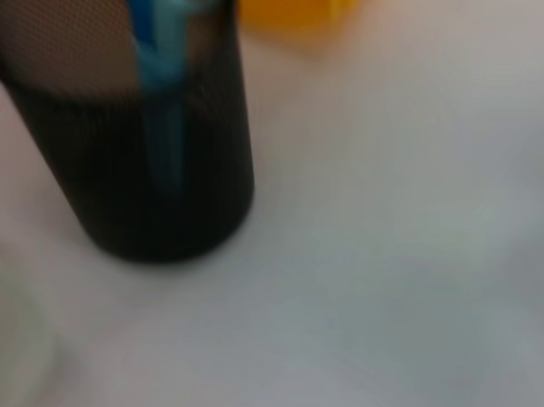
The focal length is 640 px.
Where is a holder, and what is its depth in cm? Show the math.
Location: (136, 144)
Edges: (25, 125), (248, 125)
Span in the image = 248 - 25 = 223 px
Real span ≈ 7.6 cm
Distance = focal length × real span / span in the image = 640 × 7.6 / 223 = 21.8 cm
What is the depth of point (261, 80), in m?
0.332
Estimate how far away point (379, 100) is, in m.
0.330
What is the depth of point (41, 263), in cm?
27.7
